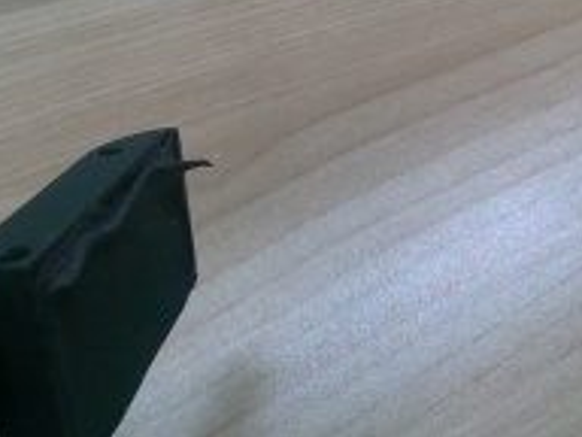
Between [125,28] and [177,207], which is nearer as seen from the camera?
[177,207]

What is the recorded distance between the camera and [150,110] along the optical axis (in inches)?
6.58

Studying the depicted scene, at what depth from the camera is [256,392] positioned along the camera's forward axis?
0.134 metres

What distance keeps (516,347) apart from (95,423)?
0.088 metres

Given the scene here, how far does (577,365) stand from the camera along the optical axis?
0.131 metres

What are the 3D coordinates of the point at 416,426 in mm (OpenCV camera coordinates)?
(25, 41, 129)

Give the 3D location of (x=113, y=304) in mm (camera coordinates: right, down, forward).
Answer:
(-20, 10, 83)

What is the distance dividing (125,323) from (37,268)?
0.059 feet

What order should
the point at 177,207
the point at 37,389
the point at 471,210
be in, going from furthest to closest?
the point at 471,210 → the point at 177,207 → the point at 37,389

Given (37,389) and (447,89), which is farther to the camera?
(447,89)

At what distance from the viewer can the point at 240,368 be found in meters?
0.137

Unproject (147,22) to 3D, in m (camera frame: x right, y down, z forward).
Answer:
(-0.037, -0.052, 0.181)

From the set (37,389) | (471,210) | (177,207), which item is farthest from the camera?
(471,210)

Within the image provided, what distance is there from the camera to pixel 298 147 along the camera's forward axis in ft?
0.525

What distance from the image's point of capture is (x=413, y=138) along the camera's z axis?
0.524ft

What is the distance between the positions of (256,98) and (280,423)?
7.8 centimetres

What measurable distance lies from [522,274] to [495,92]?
51 millimetres

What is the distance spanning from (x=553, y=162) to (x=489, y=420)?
0.065 m

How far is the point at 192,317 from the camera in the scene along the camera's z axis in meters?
0.142

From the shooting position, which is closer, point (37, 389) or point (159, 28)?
point (37, 389)

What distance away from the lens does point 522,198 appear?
0.150 meters

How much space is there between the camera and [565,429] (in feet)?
0.414

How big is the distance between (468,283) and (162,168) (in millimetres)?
76
